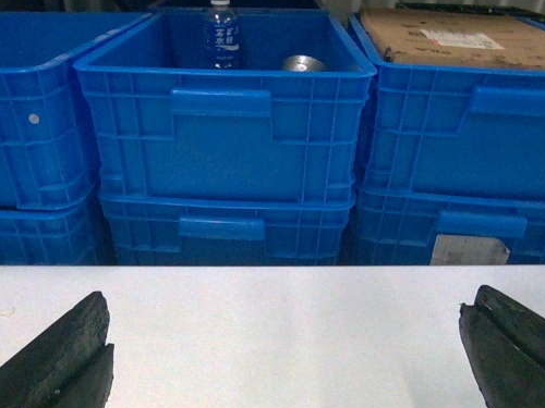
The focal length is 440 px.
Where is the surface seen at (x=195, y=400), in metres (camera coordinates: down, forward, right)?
(0.161, 0.357, -0.063)

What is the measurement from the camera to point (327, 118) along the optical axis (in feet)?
1.533

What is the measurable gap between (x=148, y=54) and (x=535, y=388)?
0.690 meters

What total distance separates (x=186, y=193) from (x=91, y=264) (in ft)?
0.543

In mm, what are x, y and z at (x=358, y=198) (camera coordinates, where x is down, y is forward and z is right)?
(-7, 570, 109)

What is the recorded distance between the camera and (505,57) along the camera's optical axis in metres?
0.572

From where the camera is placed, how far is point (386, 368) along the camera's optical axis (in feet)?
1.285

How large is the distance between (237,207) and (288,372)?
0.661 ft

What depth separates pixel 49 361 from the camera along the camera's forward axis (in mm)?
74

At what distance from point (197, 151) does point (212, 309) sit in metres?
0.172

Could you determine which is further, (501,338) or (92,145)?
(92,145)

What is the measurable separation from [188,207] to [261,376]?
221mm

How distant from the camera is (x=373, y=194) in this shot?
0.552 metres

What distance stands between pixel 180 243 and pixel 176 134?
0.484ft

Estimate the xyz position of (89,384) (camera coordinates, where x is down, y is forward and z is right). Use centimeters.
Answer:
(3.7, 8.8, -3.7)

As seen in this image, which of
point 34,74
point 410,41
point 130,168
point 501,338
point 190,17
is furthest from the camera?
point 190,17

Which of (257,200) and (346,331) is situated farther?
(257,200)

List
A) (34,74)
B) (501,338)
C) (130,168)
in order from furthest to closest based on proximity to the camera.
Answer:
(130,168) → (34,74) → (501,338)

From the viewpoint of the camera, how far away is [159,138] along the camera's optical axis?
1.566 ft

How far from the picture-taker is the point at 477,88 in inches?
18.68

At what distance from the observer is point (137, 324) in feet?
1.389

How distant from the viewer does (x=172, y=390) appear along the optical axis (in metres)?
0.364

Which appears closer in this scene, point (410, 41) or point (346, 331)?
point (346, 331)
